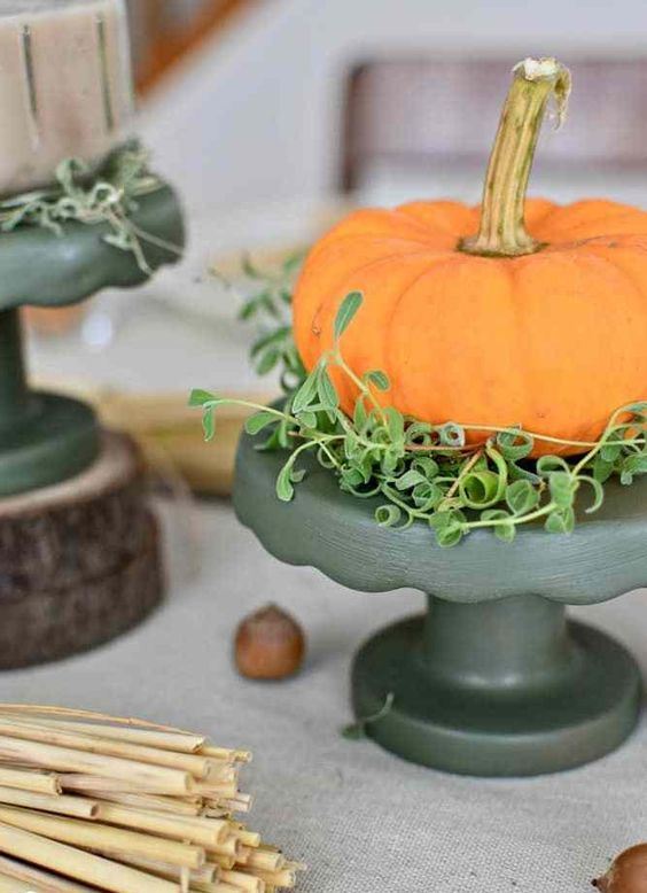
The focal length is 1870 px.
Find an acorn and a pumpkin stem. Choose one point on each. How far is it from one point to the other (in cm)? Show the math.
Acorn: pixel (269, 645), depth ≈ 47.6 cm
Pumpkin stem: pixel (516, 157), depth ≈ 40.9 cm
Offset across the image ≈ 12.7 cm
Depth offset = 47.6 - 40.9 = 6.7 cm
Distance = sqrt(offset across the image^2 + depth offset^2) = sqrt(12.7^2 + 6.7^2) = 14.4 cm
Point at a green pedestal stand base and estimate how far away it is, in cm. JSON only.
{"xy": [499, 709], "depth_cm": 43.8}
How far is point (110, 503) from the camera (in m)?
0.502
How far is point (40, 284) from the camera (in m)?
0.455
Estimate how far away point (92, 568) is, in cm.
49.7
